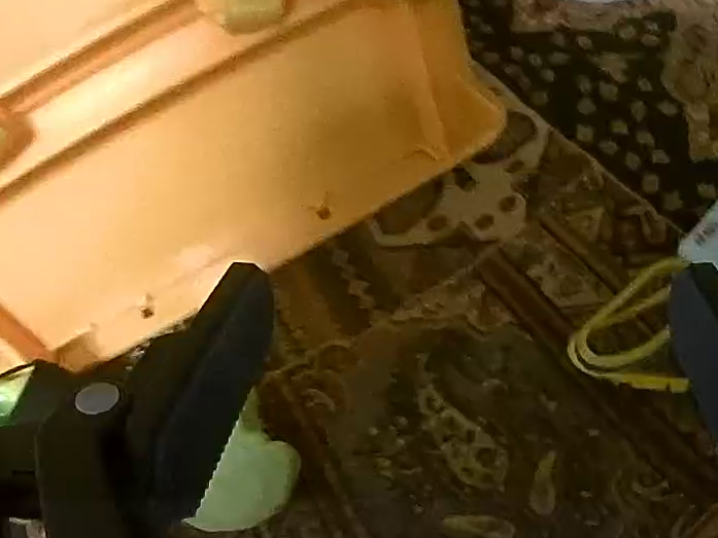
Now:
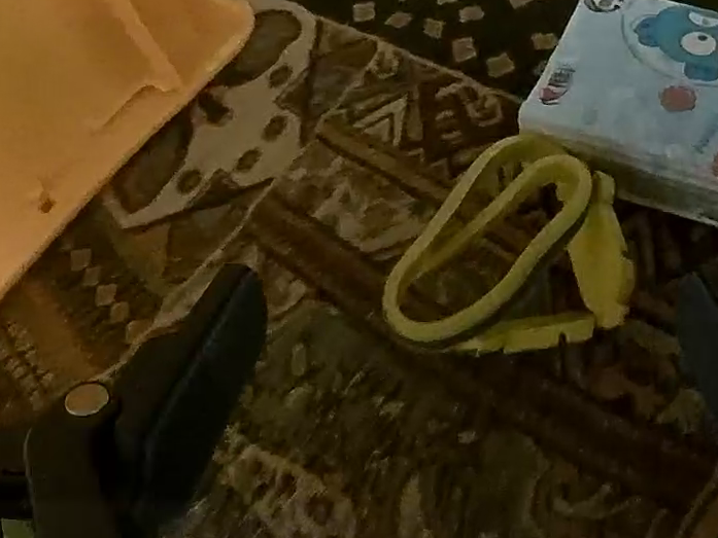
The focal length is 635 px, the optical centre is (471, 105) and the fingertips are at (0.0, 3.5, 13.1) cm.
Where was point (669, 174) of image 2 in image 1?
out of view
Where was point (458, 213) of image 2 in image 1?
[628, 299]
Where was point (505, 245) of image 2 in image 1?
[647, 324]
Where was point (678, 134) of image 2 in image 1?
out of view
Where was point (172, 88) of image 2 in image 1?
[441, 158]
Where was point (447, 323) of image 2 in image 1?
[600, 360]
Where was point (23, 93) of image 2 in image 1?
[335, 135]
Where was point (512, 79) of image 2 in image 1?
[678, 214]
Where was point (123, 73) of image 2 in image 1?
[406, 136]
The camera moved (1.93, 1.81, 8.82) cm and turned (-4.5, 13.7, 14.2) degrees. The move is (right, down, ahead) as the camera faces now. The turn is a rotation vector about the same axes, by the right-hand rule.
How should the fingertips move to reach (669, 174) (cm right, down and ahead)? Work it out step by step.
Match in image 1: out of view, so can't triangulate
Estimated depth ~ 13.2 cm
Right of the camera ~ 4.3 cm
Down from the camera ~ 1.5 cm
Offset = (right, down, depth) - fingertips = (4.3, 1.5, 13.2) - (0.0, 3.5, 13.1) = (4.3, -2.0, 0.1) cm
Between the fingers? no
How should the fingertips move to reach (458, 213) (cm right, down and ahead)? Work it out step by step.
Match in image 1: (628, 299)
Lens distortion: too large to triangulate
Estimated depth ~ 13.5 cm
Right of the camera = (x - centre x) * depth / focal length = (458 - 471) * 13.5 / 635 = -0.3 cm
Down from the camera = (y - centre y) * depth / focal length = (213 - 105) * 13.5 / 635 = 2.3 cm
Offset = (right, down, depth) - fingertips = (-0.3, 2.3, 13.5) - (0.0, 3.5, 13.1) = (-0.3, -1.2, 0.4) cm
Between the fingers? maybe
